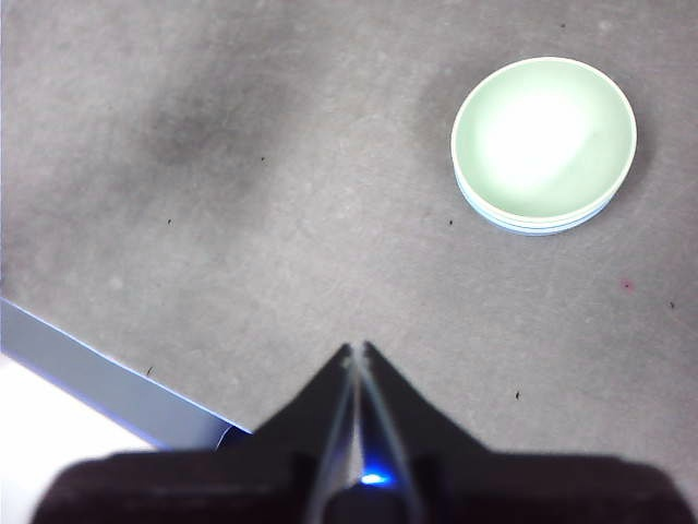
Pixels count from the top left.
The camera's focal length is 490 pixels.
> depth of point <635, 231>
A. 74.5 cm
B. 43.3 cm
B. 43.3 cm
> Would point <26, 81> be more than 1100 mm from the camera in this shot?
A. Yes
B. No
B. No
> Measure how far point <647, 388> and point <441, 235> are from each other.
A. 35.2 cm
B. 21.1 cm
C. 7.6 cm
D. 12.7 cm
B. 21.1 cm
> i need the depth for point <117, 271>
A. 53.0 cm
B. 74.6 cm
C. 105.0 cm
A. 53.0 cm
